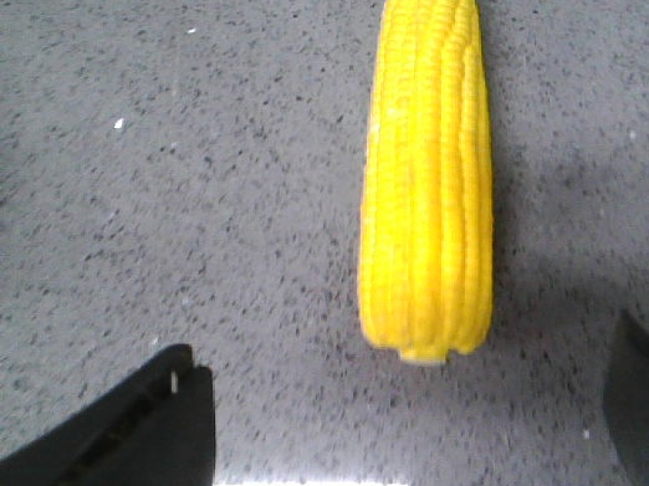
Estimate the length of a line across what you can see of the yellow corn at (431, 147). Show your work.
Real size ~ 4.8 cm
Opposite edges: (367, 147), (490, 147)
Size in pixels = 490 - 367 = 123 px
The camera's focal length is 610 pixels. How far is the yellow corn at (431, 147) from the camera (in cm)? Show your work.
Depth = focal length * real size / size in pixels = 610 * 4.8 / 123 = 23.8 cm
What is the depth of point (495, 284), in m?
0.260
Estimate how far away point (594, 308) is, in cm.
25.4
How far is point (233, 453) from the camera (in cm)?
24.9
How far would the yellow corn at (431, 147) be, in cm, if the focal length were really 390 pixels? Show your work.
Depth = focal length * real size / size in pixels = 390 * 4.8 / 123 = 15.2 cm
